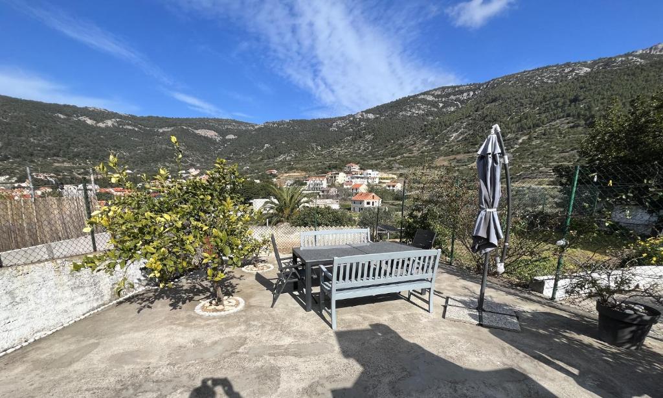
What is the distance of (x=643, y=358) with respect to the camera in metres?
2.68

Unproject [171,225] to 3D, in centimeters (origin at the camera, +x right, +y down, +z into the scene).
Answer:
(-184, 31, 291)

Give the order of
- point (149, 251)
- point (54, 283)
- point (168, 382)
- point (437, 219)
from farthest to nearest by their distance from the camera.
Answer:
point (437, 219)
point (54, 283)
point (149, 251)
point (168, 382)

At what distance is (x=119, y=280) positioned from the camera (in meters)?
3.99

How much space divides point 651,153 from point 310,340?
1391 centimetres

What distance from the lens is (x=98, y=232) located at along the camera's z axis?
15.7 ft

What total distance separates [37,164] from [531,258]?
49734mm

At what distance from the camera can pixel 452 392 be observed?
220cm

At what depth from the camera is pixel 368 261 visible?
3246 millimetres

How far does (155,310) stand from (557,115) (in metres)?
67.8

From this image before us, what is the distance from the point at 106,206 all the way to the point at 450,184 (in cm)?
626

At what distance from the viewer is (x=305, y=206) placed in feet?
56.3

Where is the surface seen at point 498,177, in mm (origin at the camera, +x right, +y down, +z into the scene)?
(2153, -271, 3262)

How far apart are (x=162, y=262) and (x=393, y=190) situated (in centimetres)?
5530

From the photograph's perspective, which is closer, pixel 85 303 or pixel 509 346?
pixel 509 346

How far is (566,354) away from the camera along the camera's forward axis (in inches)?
108

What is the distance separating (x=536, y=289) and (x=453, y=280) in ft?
4.34

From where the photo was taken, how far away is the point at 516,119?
5541 cm

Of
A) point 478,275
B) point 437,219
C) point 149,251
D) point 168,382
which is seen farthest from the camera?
point 437,219

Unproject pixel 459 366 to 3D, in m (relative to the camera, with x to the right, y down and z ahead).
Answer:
(1.28, 1.67, 2.53)

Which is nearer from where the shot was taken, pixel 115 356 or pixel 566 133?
pixel 115 356

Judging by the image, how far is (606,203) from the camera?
429 cm

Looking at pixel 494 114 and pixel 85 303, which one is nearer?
pixel 85 303
